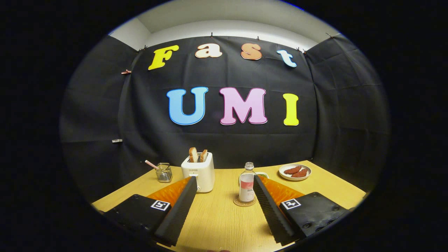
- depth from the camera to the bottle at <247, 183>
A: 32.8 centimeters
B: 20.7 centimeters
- A
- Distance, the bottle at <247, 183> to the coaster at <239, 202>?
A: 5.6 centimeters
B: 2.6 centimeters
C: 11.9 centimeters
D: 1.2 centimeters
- C
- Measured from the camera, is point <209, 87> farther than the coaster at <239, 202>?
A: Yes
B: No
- A
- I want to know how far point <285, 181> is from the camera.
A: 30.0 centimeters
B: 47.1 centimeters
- B
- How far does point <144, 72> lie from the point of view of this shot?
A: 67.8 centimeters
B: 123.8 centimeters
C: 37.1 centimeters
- A
